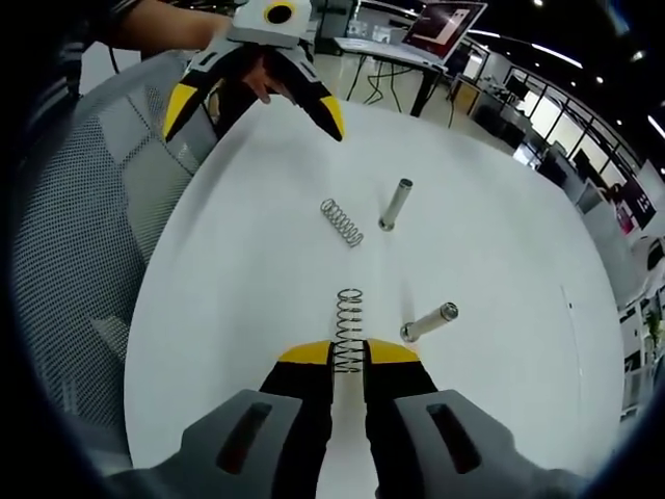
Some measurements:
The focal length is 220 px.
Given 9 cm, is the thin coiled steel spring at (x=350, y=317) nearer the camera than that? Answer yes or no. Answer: no
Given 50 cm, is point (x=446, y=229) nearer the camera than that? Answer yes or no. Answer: yes
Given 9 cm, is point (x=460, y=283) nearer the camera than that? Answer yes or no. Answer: no
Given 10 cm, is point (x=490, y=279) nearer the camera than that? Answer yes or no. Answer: no
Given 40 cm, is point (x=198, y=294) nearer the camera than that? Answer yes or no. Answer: yes
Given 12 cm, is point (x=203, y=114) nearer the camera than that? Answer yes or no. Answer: no
